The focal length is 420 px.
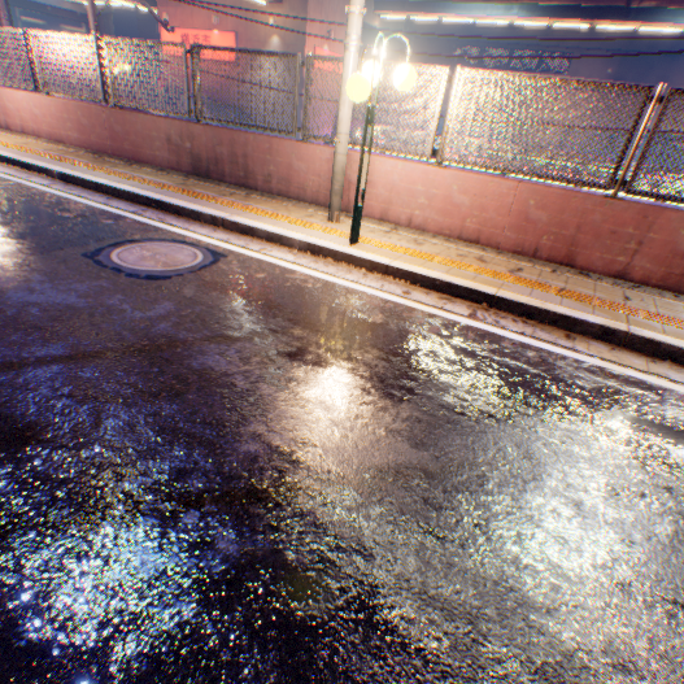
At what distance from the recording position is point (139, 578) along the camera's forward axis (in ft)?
5.70

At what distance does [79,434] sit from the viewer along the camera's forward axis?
243cm

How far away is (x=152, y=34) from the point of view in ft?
196

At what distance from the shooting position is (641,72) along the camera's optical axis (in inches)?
1469

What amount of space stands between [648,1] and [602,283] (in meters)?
24.7

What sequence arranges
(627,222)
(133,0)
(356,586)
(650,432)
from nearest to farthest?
(356,586) < (650,432) < (627,222) < (133,0)

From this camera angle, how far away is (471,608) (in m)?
1.79

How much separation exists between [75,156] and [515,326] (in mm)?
10161

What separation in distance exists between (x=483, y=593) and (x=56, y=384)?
2895 mm

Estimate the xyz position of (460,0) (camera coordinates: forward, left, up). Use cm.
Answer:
(2538, -689, 1986)

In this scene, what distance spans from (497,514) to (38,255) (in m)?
5.37

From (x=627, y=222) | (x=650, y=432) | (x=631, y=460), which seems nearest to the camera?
(x=631, y=460)

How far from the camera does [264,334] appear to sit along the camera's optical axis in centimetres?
379

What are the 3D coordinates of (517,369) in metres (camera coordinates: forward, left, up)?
(3.79, -1.60, -0.26)

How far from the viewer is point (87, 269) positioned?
15.1 ft

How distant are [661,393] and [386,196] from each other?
4935mm

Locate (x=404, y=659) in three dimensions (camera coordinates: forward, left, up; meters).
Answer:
(1.58, -0.25, -1.26)

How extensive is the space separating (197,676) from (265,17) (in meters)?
32.6

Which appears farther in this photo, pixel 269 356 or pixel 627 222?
pixel 627 222

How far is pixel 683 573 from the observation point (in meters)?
2.09

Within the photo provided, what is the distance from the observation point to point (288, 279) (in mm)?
5061

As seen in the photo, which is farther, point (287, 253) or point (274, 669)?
point (287, 253)
